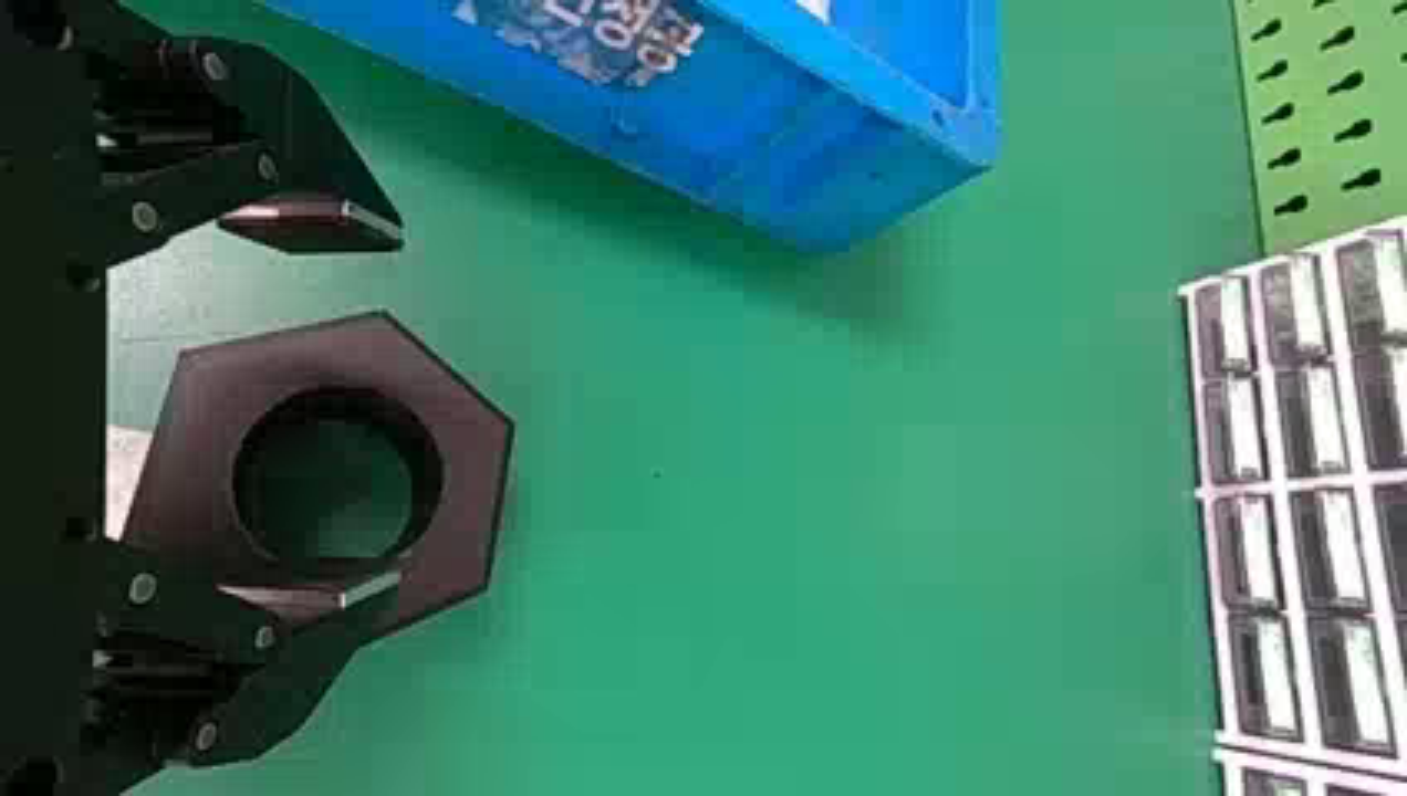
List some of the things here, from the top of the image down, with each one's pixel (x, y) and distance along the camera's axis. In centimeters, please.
- green perforated panel: [1325, 81], 64.1 cm
- blue plastic crate: [814, 124], 27.4 cm

